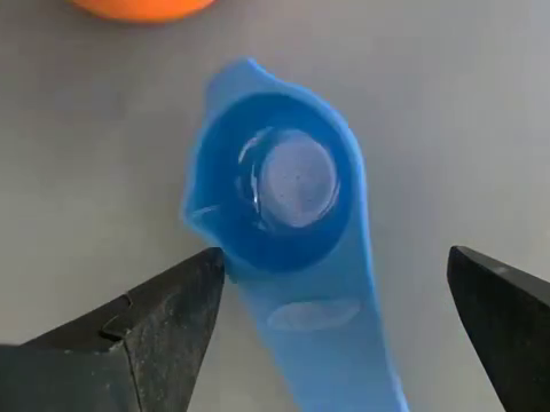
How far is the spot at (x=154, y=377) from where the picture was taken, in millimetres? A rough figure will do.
72 mm.
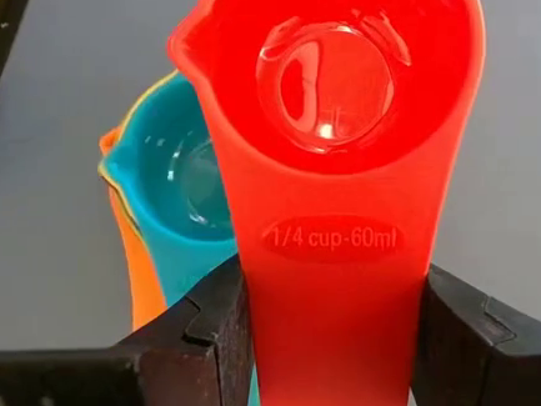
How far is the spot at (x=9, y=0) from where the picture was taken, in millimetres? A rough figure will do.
260 mm.
